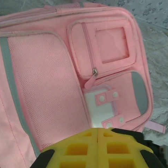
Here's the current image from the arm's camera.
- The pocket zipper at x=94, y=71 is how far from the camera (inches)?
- Approx. 11.2 in.
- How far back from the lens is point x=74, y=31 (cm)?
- Approx. 28.0 cm.
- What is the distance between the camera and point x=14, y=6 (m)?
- Approx. 0.334 m.
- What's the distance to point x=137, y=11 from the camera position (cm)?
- Approx. 47.9 cm.
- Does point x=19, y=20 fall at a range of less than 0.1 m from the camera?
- No.
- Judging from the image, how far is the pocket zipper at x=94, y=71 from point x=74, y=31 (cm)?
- Approx. 9.1 cm.
